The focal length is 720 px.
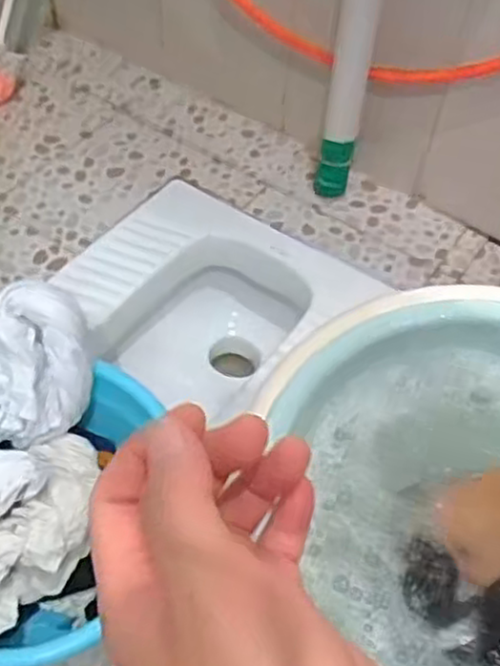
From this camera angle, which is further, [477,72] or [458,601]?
[477,72]

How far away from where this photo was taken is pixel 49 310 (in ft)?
2.299

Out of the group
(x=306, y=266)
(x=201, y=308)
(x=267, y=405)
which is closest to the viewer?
(x=267, y=405)

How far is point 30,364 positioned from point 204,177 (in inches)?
21.85

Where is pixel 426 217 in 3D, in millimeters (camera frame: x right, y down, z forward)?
(274, -177, 1139)

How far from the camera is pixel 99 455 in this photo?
79.6cm

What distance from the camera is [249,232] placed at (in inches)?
42.87

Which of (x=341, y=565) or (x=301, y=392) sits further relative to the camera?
(x=301, y=392)

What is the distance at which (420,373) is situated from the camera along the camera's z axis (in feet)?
1.824

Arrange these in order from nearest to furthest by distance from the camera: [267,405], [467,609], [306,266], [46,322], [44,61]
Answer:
[467,609]
[267,405]
[46,322]
[306,266]
[44,61]

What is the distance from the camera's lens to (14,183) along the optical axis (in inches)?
44.27

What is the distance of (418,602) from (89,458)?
1.349 feet

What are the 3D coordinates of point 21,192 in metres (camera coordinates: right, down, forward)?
(-0.342, -0.207, 1.112)

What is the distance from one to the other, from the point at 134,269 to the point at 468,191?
536 mm

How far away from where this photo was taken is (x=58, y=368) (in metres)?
0.724

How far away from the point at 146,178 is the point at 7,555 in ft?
2.349

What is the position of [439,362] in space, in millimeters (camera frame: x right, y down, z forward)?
(148, 24, 560)

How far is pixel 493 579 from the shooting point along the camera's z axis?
47.2 centimetres

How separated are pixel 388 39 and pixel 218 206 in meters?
0.330

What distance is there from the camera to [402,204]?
1.157 m

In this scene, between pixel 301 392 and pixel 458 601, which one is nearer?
pixel 458 601

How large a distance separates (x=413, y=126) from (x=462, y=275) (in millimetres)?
234

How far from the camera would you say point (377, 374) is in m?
0.549
